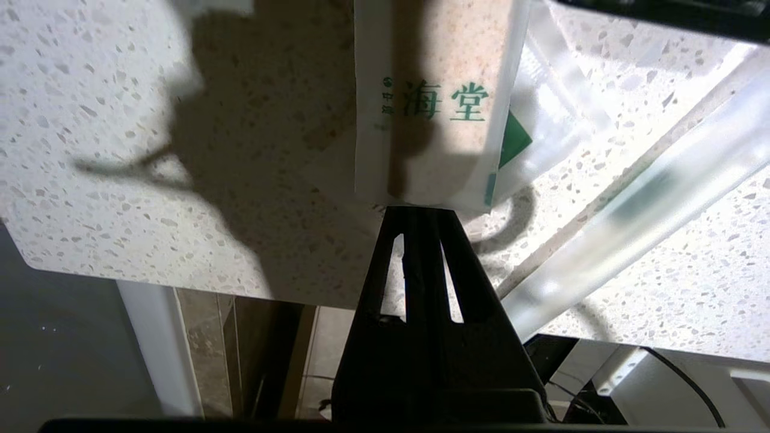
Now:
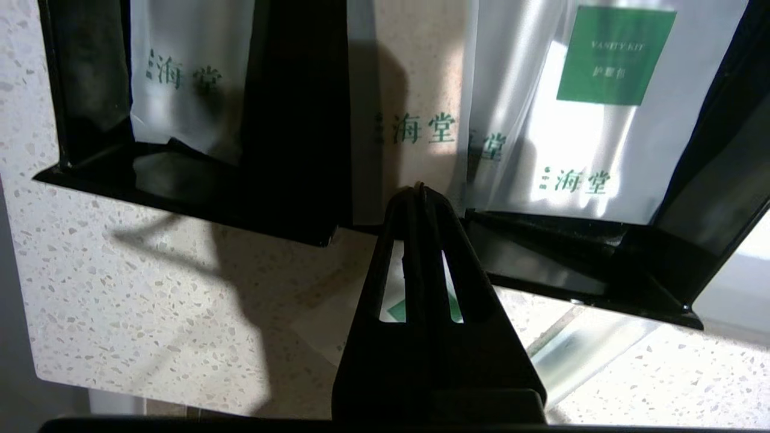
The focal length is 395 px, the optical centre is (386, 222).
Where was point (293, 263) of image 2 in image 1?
[294, 88]
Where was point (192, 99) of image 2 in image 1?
out of view
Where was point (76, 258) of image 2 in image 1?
[17, 106]
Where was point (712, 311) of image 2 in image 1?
out of view
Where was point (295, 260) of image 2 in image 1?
[297, 83]
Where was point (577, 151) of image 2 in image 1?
out of view
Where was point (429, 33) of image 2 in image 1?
out of view
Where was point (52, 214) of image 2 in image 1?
out of view
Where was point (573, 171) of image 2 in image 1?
out of view
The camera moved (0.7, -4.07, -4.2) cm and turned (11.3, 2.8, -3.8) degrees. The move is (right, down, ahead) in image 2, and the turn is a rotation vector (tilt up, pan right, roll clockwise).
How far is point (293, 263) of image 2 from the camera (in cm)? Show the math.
Same point in image 1: (294, 88)
Lens distortion: small
With the camera's turn undone = (294, 88) rotated by (-11.3, -2.8, 3.8) degrees = (284, 163)
Parallax in y = 163 - 263 = -100 px
Pixels from centre = 163 - 222 = -59 px
Depth = (focal length * move down - pixels from centre * move ahead) / parallax = (395 * (-4.07) - (-59) * (-4.2)) / (-100) = (-1607.65 - 247.8) / (-100) = -1855.45 / (-100) = 18.6 cm
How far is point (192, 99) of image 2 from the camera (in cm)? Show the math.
Same point in image 1: out of view, so can't triangulate
Depth by eye: about 12.7 cm
